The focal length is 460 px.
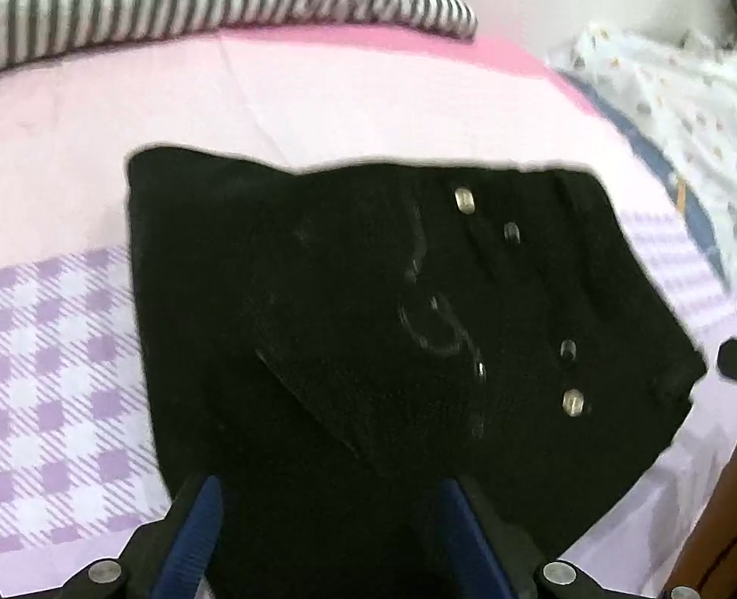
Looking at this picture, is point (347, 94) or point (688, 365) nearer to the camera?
point (688, 365)

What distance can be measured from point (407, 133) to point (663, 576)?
34.8 centimetres

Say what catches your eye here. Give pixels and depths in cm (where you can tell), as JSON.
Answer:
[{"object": "striped blanket", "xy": [64, 17], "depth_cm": 26.3}, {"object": "black pants", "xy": [373, 332], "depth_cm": 18.0}, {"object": "white dotted quilt", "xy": [717, 123]}]

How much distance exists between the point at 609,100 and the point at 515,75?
1.147ft

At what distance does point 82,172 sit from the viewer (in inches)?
9.05

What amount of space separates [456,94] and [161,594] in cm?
45.8

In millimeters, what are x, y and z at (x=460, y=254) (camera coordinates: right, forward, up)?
(43, 213, 22)

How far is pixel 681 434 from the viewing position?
0.845ft

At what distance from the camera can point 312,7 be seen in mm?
415

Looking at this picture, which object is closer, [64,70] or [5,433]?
[5,433]

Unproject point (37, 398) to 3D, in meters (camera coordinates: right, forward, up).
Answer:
(-0.137, 0.152, -0.037)

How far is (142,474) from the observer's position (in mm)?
152

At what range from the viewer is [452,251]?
0.697 feet

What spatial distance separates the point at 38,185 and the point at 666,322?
1.201ft

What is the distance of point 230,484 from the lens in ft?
0.46

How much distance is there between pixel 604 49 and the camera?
0.76m

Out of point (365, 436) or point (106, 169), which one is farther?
point (106, 169)

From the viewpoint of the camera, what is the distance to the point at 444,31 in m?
0.53
